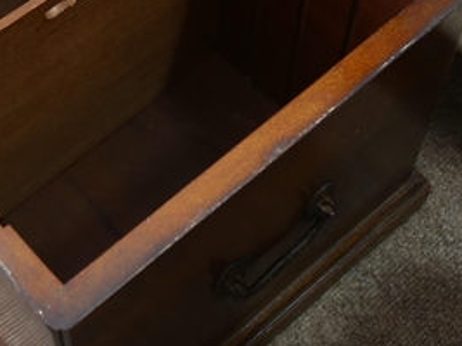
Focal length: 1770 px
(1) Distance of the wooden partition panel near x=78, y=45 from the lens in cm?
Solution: Maybe 155 centimetres.
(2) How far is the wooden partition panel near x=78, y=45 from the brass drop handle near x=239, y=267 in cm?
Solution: It comes to 24 centimetres.
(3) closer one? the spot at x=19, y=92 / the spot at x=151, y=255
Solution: It looks like the spot at x=151, y=255 is nearer.
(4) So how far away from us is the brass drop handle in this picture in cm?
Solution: About 150 centimetres.
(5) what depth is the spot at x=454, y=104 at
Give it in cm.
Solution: Close to 183 centimetres.
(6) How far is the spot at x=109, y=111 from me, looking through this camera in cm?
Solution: Roughly 170 centimetres.
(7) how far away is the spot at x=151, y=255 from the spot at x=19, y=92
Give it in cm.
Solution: Around 26 centimetres.
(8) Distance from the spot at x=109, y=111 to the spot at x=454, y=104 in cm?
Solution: Around 39 centimetres.
